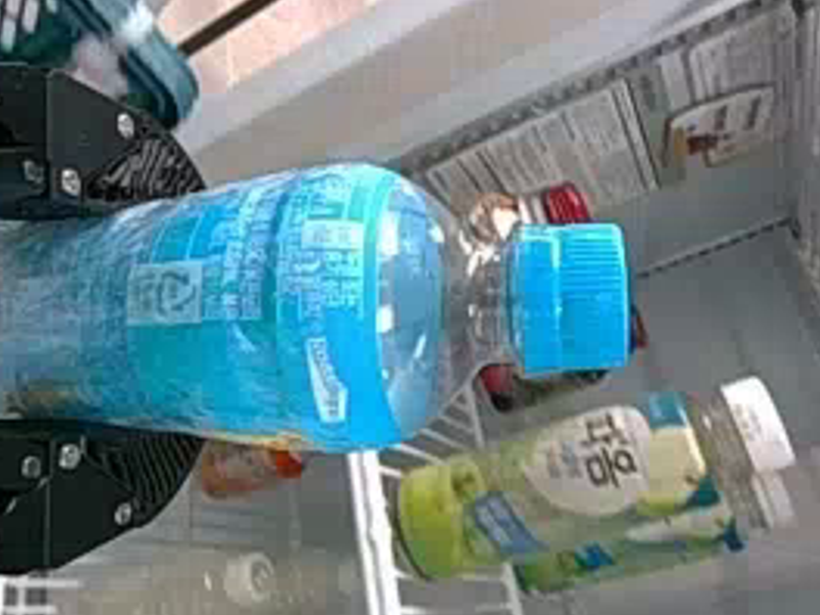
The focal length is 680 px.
1. Locate the blue bottle first; is the bright blue cap at (569, 302) on its left or right side in the image?
A) right
B) left
A
2. At a 0.039 metres opening, is the bright blue cap at (569, 302) narrow enough for the gripper fingers?
A) Yes
B) No
A
